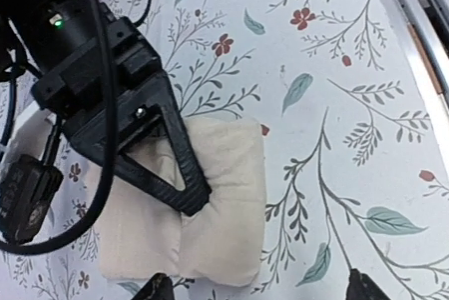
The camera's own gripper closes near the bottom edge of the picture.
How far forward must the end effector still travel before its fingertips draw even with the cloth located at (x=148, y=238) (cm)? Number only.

9.6

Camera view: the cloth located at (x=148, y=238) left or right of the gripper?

left

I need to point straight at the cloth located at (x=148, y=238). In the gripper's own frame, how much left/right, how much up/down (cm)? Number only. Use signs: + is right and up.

-7.7, -7.9

